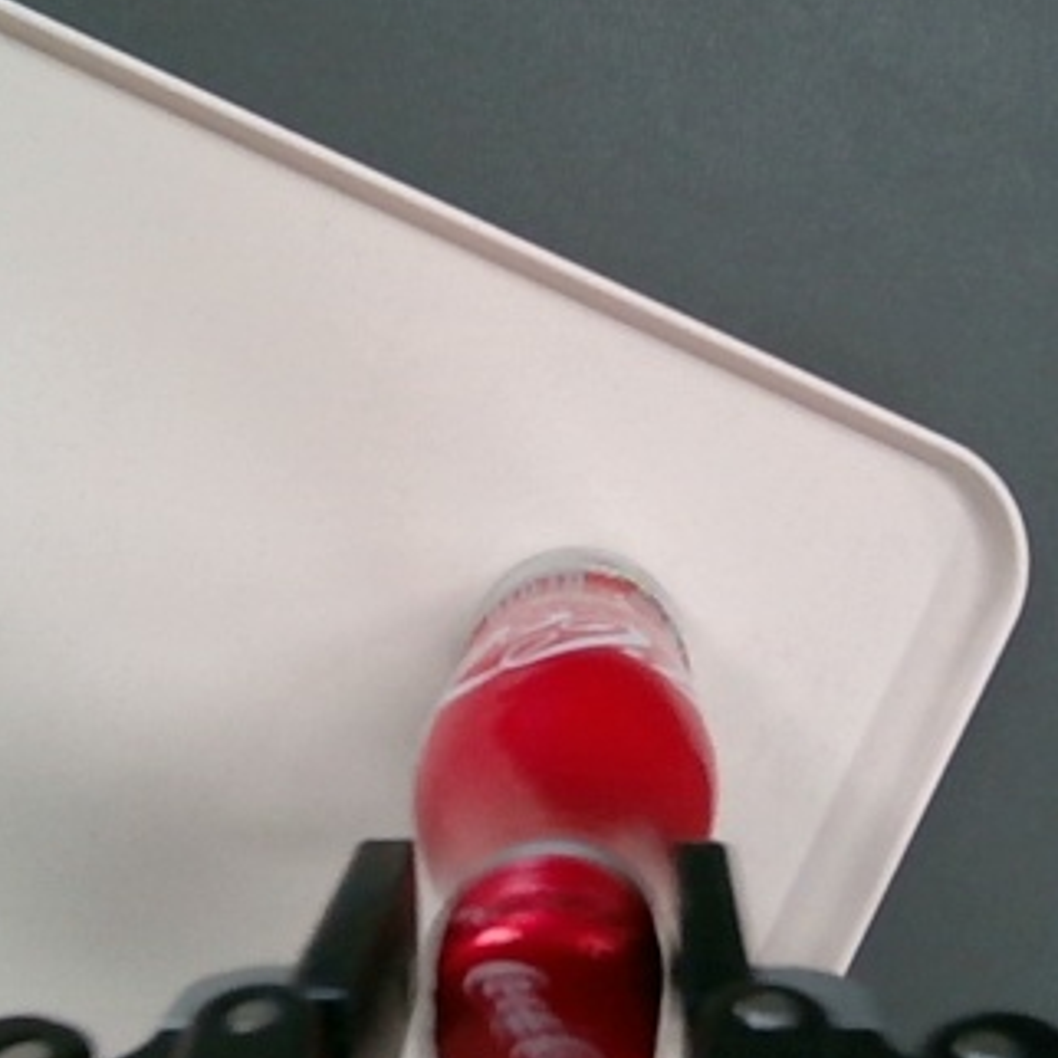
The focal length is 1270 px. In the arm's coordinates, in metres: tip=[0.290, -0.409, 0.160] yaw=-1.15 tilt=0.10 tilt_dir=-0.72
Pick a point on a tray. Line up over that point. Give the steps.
Tray: at (50, 455)
Spot straight below the gripper: (523, 909)
Offset right in the picture ≈ -0.106 m
Offset up in the picture ≈ 0.049 m
Picture right, in the arm's axes = (cos(yaw), sin(yaw)) = (cos(-1.15), sin(-1.15)) = (0.408, -0.913)
Picture up, in the arm's axes = (-sin(yaw), cos(yaw)) = (0.913, 0.408)
Move = offset right · picture right + offset up · picture up = -0.106 · (0.408, -0.913) + 0.049 · (0.913, 0.408) = (0.001, 0.117) m
Target = tip + move = (0.290, -0.409) + (0.001, 0.117) = (0.291, -0.292) m
Distance to move = √(0.001² + 0.117²) = 0.117 m
Lined up already (within 0.02 m)? 0.117 ≥ 0.02, so no
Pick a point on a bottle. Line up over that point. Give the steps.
Bottle: at (563, 777)
Spot straight below the gripper: (523, 909)
Offset right in the picture ≈ 0.006 m
Offset up in the picture ≈ 0.011 m
Picture right, in the arm's axes = (cos(yaw), sin(yaw)) = (cos(-1.15), sin(-1.15)) = (0.408, -0.913)
Picture up, in the arm's axes = (-sin(yaw), cos(yaw)) = (0.913, 0.408)
Move = offset right · picture right + offset up · picture up = 0.006 · (0.408, -0.913) + 0.011 · (0.913, 0.408) = (0.012, -0.001) m
Target = tip + move = (0.290, -0.409) + (0.012, -0.001) = (0.302, -0.410) m
Distance to move = √(0.012² + (-0.001)²) = 0.012 m
Lined up already (within 0.02 m)? 0.012 < 0.02, so yes
